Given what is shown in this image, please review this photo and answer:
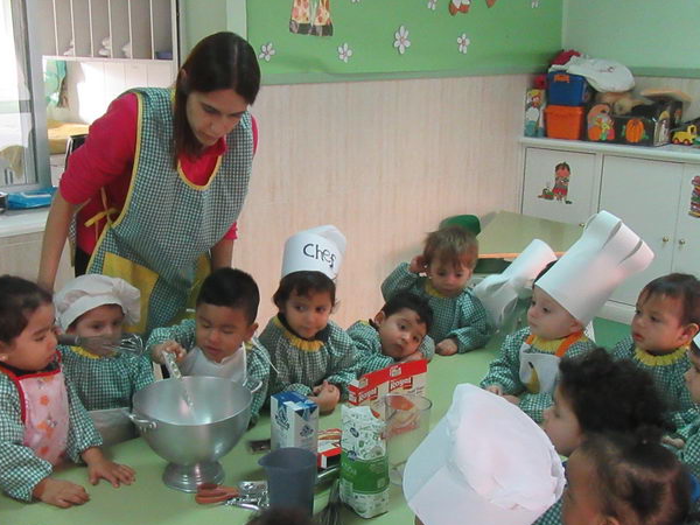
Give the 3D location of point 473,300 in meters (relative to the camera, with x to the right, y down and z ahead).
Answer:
(0.35, 0.11, 2.60)

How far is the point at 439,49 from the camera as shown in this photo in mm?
4377

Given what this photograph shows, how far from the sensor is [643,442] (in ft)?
4.39

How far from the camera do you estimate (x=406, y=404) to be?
1788 millimetres

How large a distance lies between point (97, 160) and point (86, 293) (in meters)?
0.31

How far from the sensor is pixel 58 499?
1541 mm

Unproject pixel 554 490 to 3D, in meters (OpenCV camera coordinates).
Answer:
(0.26, 0.29, 1.15)

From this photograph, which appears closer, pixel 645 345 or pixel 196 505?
pixel 196 505

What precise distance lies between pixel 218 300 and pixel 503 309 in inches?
36.6

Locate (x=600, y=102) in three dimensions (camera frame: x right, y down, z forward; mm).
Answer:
(1269, -812, 4746)

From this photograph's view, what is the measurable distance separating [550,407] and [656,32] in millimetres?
3511

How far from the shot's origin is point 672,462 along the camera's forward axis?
1299 millimetres

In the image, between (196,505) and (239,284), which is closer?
(196,505)

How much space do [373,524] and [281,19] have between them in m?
2.57

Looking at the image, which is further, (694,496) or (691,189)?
(691,189)

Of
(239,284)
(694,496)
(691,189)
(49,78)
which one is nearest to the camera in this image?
(694,496)

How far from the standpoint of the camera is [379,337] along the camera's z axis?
7.61 ft

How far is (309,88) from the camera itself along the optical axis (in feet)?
12.7

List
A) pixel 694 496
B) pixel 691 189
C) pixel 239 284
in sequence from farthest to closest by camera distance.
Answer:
pixel 691 189 → pixel 239 284 → pixel 694 496

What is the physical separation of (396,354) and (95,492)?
35.5 inches

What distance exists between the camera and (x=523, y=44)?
4834 millimetres

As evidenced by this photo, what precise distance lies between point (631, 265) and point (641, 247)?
56 millimetres

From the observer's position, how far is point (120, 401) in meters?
1.97
